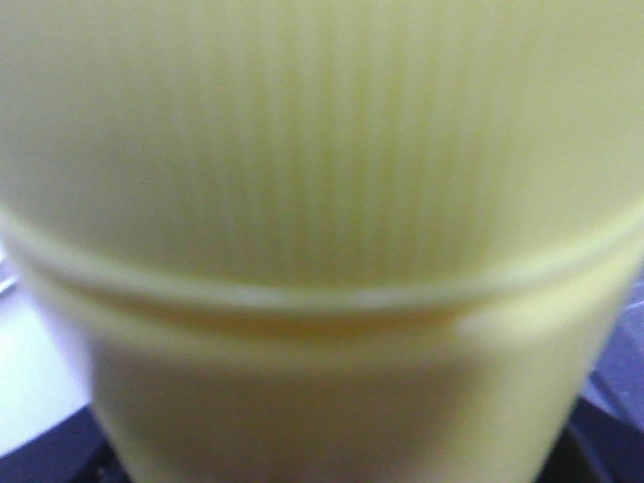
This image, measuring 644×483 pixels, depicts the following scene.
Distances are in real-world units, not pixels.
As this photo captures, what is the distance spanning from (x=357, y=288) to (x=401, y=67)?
0.053m

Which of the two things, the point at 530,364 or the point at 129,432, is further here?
the point at 530,364

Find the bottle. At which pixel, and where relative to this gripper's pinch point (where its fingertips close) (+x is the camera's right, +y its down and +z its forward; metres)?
(322, 231), offset (-0.002, -0.031, 0.003)

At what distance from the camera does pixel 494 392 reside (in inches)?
4.60

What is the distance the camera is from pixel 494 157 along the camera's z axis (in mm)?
143

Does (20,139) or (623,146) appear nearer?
(20,139)

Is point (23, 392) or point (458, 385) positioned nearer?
point (458, 385)

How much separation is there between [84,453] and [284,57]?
0.077 meters

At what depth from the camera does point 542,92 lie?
0.138 meters

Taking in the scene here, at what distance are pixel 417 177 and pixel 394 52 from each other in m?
0.031

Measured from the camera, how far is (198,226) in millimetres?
123

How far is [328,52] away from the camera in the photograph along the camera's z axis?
10.7 centimetres

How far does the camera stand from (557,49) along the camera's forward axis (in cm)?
13.0

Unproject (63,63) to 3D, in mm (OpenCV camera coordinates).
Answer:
(-44, -29, 86)

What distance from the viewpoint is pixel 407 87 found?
121mm

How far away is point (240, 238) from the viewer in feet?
0.392

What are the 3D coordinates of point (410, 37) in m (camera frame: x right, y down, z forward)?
(0.021, -0.044, 0.115)

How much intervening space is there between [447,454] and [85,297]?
0.066 metres
